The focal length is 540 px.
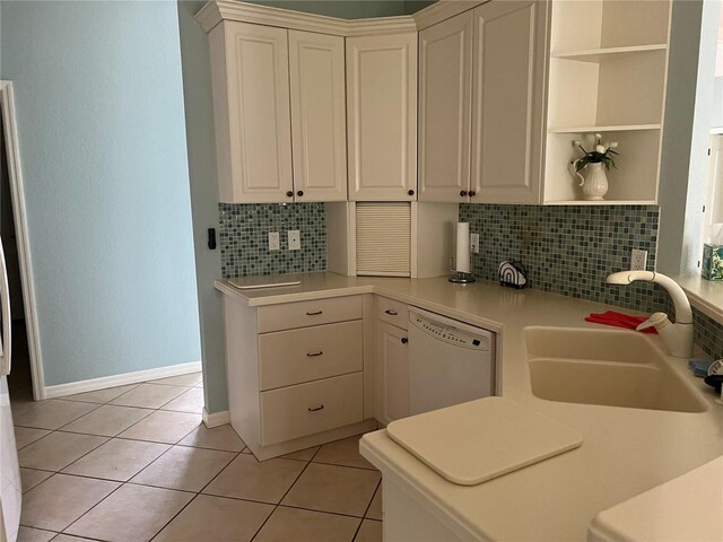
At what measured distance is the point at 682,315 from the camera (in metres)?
1.67

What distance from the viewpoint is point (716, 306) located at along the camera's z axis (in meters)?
1.62

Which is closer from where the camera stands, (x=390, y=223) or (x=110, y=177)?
(x=390, y=223)

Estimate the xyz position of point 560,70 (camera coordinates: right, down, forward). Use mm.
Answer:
(834, -839, 2264)

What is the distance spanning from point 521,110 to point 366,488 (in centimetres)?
187

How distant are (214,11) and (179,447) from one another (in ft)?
7.60

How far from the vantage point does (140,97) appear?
3.80m

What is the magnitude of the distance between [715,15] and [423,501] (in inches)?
82.2

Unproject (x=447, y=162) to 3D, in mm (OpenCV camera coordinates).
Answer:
(452, -570, 2828)

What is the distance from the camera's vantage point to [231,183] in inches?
113

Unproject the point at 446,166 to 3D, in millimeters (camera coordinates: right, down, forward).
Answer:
(447, -548, 2838)

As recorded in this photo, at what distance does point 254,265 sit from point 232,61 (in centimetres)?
115

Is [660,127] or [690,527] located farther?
[660,127]

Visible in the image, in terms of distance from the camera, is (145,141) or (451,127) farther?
(145,141)

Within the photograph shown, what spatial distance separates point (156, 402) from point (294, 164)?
1.90 m

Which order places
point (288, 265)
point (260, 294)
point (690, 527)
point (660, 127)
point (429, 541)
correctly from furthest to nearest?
point (288, 265), point (260, 294), point (660, 127), point (429, 541), point (690, 527)

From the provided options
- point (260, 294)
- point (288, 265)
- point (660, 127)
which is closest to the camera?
point (660, 127)

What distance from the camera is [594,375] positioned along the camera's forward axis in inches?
74.7

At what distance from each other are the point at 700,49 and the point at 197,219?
98.1 inches

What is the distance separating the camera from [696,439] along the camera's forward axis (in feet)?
3.62

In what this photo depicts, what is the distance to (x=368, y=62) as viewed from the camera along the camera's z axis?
3004mm

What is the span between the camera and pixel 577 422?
1.18m

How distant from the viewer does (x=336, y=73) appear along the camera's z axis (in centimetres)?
301
